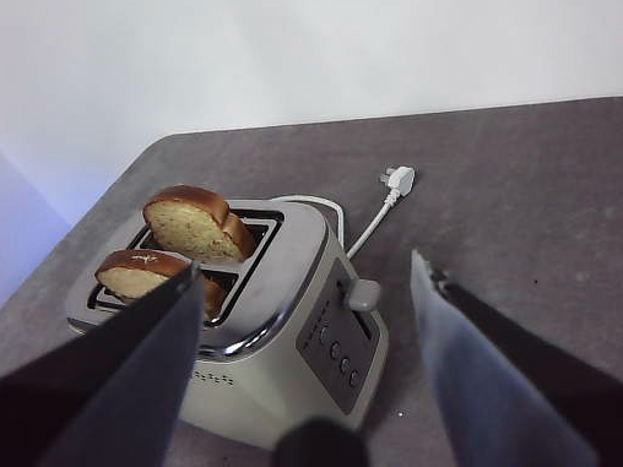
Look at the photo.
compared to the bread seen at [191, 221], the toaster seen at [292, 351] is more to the right in this shot.
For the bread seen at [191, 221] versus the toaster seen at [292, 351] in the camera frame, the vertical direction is up.
